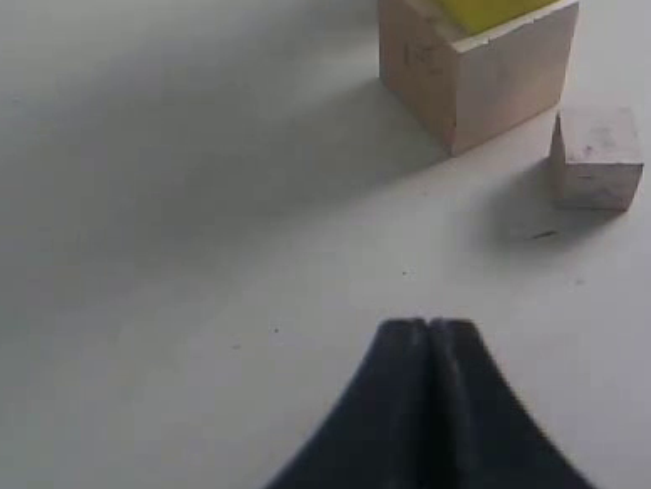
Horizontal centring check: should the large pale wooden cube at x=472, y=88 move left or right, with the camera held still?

left

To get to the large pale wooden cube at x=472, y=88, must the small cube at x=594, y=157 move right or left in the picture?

left

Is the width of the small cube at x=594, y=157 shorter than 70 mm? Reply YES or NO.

YES

